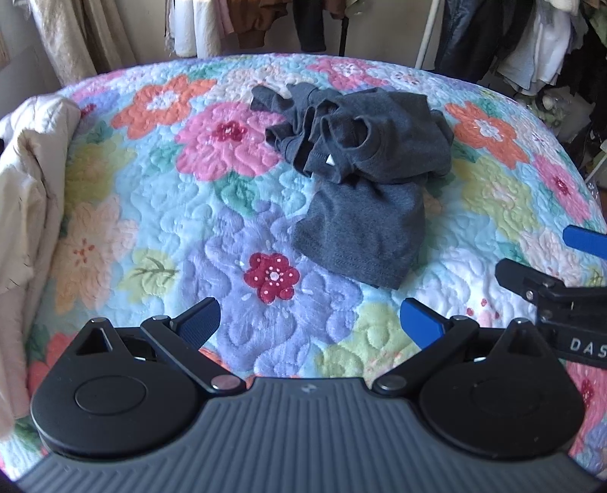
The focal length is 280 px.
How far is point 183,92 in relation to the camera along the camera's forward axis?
0.409 m

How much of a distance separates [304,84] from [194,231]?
231mm

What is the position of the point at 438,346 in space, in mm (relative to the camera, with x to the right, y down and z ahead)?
(40, 34, 75)

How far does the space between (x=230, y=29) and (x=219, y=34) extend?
37 mm

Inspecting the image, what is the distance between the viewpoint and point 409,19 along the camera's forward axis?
81.5 cm

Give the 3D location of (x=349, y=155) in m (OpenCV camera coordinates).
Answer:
(0.036, -0.068, 0.233)

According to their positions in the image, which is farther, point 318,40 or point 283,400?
point 318,40

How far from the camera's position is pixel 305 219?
0.274m

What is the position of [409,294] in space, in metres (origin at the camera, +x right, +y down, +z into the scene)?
(0.094, 0.055, 0.249)

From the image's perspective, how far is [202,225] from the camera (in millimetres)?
268

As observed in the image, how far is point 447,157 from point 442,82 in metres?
0.352

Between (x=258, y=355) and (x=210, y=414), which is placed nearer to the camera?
(x=210, y=414)

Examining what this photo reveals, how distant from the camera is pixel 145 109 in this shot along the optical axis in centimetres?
38.4

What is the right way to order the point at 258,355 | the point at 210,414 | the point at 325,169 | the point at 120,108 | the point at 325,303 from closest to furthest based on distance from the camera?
the point at 210,414 → the point at 258,355 → the point at 325,303 → the point at 325,169 → the point at 120,108

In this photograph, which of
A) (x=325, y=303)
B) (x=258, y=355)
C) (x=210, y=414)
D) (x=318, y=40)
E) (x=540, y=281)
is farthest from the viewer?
(x=318, y=40)

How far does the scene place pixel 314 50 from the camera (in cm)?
69.1

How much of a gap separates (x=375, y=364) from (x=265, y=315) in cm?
10.1

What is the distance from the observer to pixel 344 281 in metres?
0.253

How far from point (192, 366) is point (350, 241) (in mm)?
195

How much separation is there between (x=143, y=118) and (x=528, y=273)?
0.508 m

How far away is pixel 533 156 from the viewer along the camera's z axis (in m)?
0.396

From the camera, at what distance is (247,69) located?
0.445 meters

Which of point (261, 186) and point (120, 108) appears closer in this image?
point (261, 186)
